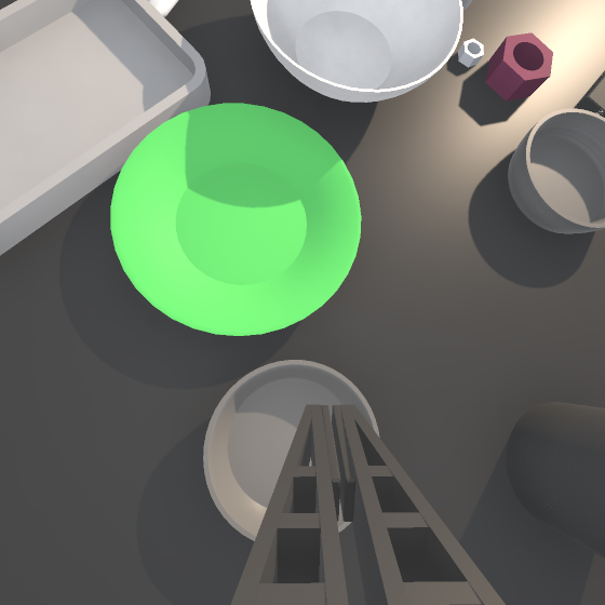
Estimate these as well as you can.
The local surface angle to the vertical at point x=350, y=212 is 67°.
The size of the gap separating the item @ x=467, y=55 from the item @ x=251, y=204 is 145 mm.
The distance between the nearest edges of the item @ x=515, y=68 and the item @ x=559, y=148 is 30 mm.
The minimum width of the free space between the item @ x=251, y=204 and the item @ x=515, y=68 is 152 mm.
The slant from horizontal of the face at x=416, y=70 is 49°.
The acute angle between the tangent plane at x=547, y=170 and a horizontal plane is 0°.
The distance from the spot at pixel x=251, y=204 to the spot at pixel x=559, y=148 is 244 mm.
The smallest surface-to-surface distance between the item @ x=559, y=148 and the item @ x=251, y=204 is 120 mm.
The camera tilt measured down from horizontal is 78°.
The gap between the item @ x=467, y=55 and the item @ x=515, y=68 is 9 mm.
